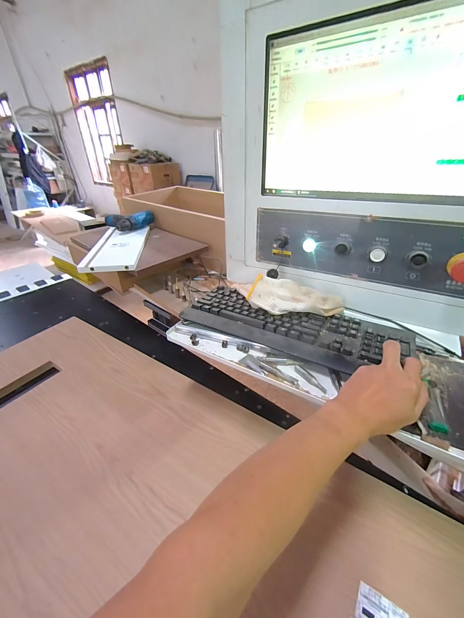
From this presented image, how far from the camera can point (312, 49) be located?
41.5 cm

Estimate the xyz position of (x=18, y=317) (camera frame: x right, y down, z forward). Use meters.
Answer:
(-0.977, 0.037, 1.180)

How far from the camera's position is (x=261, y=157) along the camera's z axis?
52.6 cm

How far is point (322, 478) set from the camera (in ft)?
0.842

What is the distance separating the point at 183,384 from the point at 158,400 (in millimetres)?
73

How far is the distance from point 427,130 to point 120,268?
717mm

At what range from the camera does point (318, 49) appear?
0.411m

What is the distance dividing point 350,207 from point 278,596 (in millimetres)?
621

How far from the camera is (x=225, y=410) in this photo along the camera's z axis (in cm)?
60.1

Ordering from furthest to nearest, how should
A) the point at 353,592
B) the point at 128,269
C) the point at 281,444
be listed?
the point at 128,269, the point at 353,592, the point at 281,444

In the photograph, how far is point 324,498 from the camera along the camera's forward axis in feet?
1.474

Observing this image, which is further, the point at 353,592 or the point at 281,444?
the point at 353,592

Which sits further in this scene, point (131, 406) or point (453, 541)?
point (131, 406)

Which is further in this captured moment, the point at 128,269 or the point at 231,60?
the point at 128,269

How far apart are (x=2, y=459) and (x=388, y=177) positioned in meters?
0.906

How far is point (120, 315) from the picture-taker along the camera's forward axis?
99.9cm

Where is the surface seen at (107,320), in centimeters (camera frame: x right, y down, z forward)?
(-46.9, 4.4, 97.0)

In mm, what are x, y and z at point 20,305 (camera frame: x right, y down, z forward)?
(-986, -18, 1202)

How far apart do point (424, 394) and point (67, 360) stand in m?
0.845

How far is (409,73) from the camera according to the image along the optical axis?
37.5 cm

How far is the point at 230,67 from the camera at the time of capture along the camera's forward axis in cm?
47.1

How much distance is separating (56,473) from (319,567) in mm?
482

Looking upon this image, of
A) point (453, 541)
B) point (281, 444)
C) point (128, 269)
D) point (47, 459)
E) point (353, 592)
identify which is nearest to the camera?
point (281, 444)
